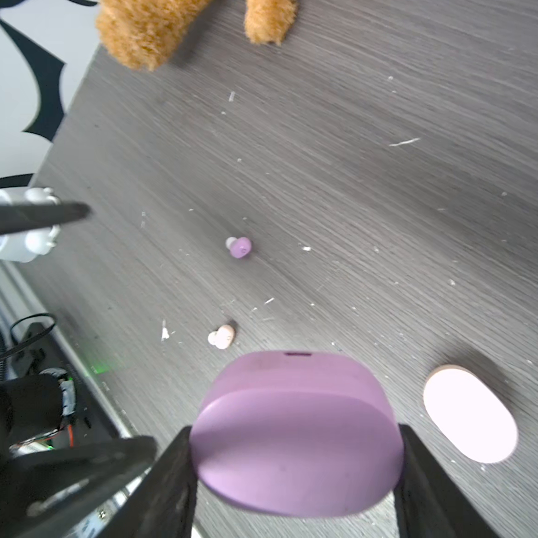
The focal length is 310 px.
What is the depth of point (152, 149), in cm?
36.8
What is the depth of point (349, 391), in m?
0.080
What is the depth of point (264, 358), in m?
0.093
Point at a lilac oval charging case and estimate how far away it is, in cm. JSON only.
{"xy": [295, 439], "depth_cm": 8.0}
